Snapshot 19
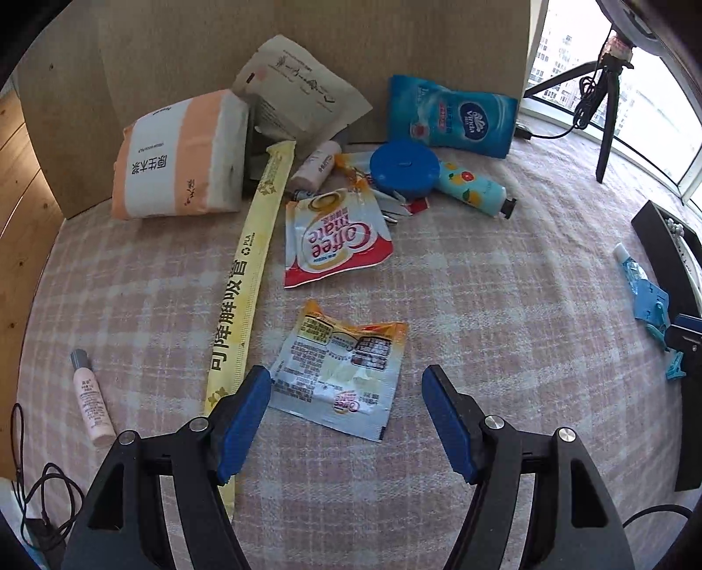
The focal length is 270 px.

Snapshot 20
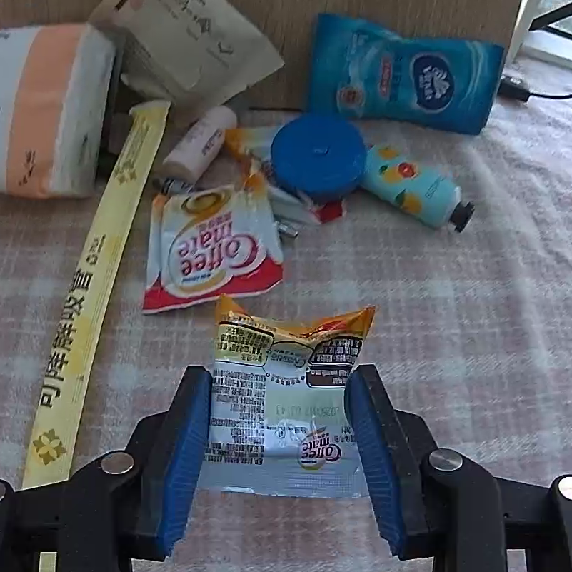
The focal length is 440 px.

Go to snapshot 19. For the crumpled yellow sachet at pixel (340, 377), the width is 5.9cm.
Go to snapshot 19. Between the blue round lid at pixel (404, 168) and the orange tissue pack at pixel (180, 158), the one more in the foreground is the orange tissue pack.
